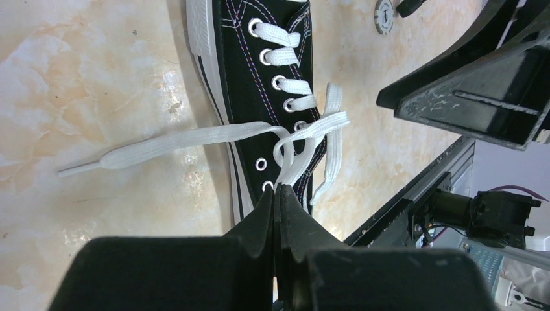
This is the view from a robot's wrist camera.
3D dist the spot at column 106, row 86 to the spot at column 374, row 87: 0.282 m
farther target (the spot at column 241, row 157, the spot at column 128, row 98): the spot at column 241, row 157
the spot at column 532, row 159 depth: 0.659 m
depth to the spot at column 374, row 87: 0.334 m
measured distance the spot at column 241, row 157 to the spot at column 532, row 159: 0.789 m
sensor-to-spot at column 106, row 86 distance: 0.144 m
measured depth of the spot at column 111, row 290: 0.030 m
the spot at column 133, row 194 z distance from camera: 0.163 m
